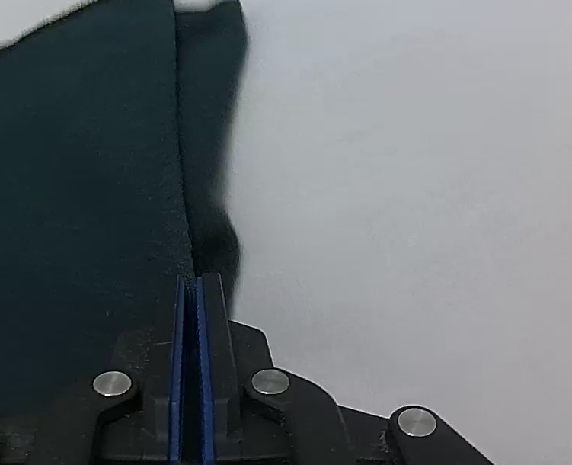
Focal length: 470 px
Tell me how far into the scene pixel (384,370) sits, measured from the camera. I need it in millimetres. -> I'd estimate 143 mm.
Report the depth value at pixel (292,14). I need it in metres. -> Roughly 0.235 m from the viewpoint.
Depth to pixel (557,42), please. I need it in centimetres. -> About 18.7 cm.
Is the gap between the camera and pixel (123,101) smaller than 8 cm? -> no
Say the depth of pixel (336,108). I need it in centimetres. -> Close to 19.7 cm.
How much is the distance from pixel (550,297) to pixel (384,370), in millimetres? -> 60 mm or so.
